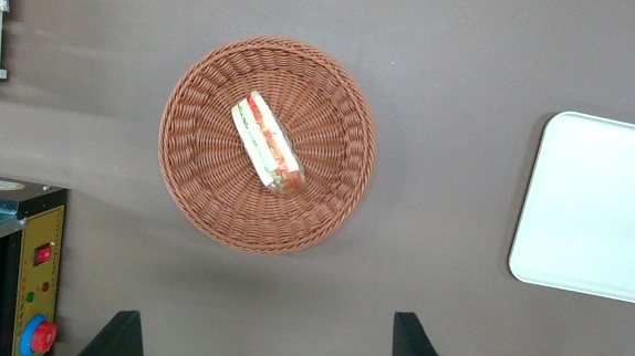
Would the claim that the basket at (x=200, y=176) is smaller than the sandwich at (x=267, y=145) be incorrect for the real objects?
yes
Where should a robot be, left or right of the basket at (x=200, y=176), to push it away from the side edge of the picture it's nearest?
left
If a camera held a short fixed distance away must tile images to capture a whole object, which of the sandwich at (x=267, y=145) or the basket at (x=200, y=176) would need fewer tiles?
the sandwich
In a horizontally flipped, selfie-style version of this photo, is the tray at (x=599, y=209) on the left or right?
left
